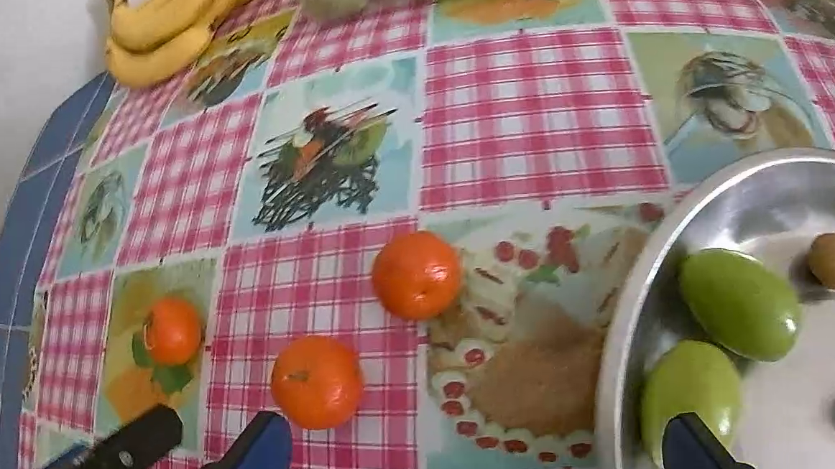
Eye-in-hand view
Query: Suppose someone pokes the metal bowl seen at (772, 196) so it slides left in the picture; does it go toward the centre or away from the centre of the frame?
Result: toward the centre
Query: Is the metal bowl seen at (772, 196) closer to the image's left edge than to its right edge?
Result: no
